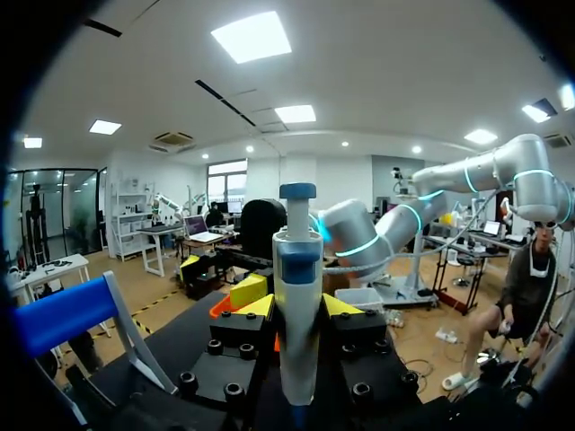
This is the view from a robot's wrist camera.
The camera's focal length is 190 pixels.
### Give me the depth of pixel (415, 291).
1.90 metres

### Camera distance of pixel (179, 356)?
0.33 metres

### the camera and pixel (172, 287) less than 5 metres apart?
Yes

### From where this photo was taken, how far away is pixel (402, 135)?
3.17 metres

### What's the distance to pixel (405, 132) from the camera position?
3.08 metres

